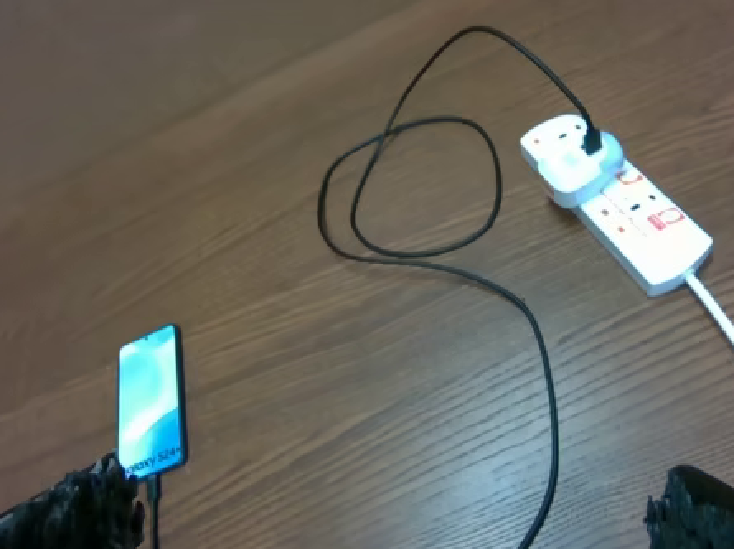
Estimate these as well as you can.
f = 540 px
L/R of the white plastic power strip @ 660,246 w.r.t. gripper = right
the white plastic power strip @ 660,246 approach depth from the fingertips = 13 in
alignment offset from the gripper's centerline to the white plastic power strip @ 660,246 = 8 in right / 3 in down
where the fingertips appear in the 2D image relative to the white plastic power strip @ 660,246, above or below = below
